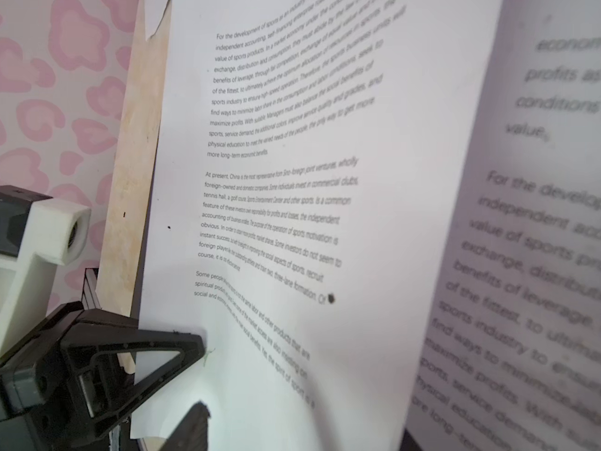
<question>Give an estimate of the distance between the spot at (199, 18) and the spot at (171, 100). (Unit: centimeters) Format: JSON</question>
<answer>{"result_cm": 5.6}</answer>
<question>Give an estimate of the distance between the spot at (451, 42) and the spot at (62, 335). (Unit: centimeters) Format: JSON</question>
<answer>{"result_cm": 22.7}</answer>
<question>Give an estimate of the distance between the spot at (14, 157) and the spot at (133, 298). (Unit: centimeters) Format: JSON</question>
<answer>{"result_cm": 31.5}</answer>
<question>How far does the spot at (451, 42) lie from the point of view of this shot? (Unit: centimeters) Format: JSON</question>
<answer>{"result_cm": 8.7}</answer>
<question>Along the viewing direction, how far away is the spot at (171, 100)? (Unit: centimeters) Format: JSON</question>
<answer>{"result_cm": 23.8}</answer>
